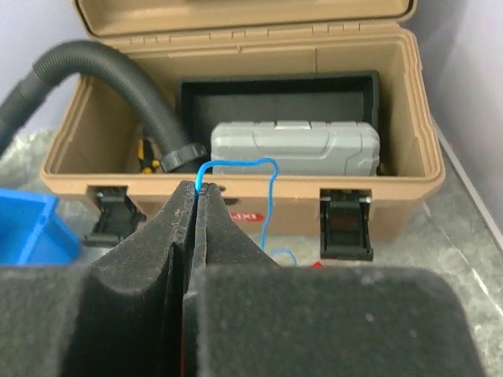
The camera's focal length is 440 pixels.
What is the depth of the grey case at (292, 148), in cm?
51.1
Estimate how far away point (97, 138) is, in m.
0.617
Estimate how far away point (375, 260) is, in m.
0.553
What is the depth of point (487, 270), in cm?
52.0
